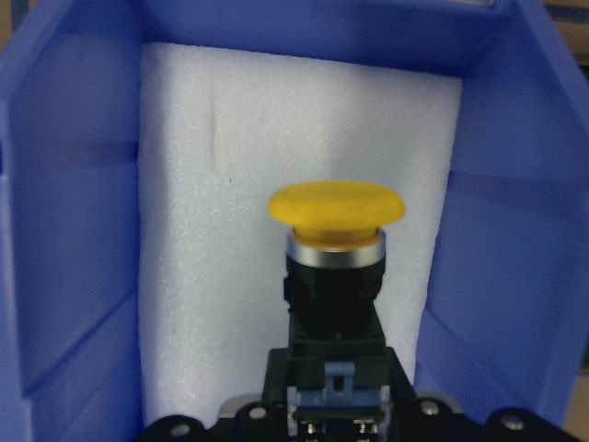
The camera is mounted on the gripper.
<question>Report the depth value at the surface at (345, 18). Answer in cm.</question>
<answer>Approx. 18.0 cm</answer>
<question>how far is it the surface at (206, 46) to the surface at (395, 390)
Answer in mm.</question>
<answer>Approx. 176 mm</answer>
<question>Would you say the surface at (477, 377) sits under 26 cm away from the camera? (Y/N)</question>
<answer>Y</answer>
